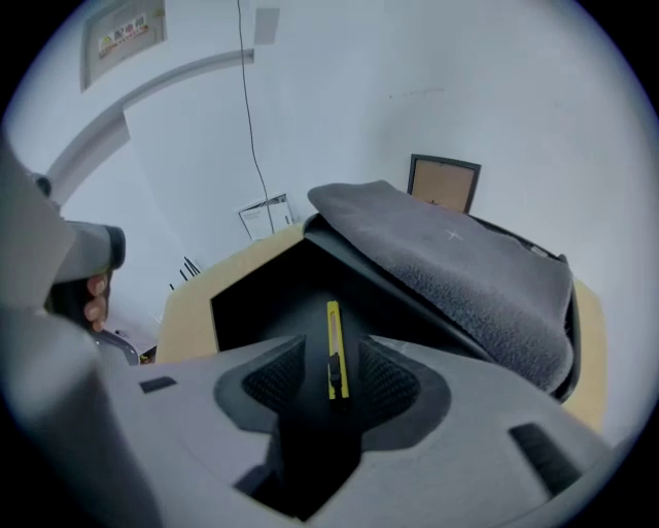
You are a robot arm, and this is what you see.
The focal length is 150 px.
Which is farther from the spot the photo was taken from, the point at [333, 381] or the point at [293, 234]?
The point at [293, 234]
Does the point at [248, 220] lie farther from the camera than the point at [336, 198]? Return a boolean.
True
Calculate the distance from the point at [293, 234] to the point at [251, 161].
655 millimetres
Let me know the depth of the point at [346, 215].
136 millimetres
